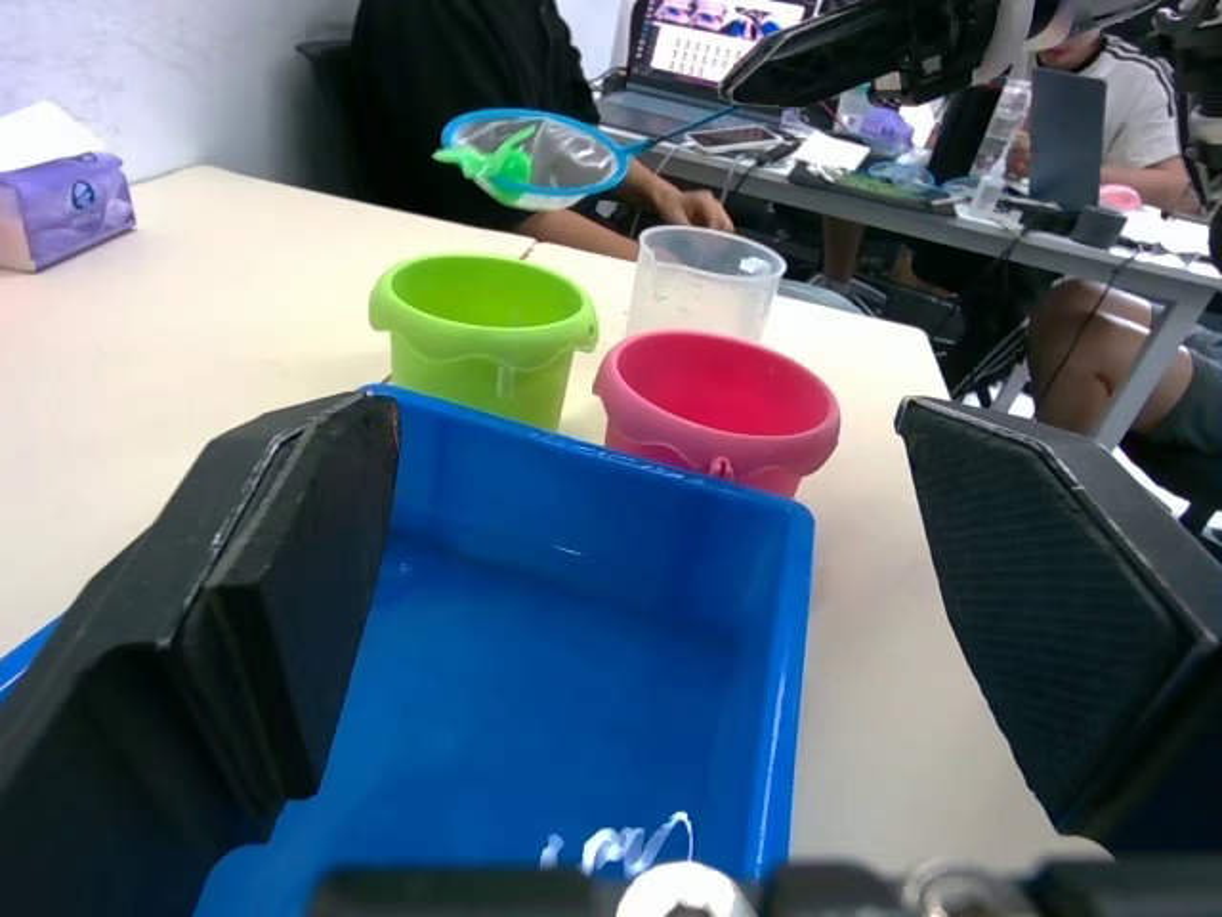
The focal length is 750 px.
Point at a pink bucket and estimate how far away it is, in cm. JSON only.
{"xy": [718, 405], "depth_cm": 39.7}
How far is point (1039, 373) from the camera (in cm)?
132.4
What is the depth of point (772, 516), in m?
0.286
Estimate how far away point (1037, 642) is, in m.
0.071
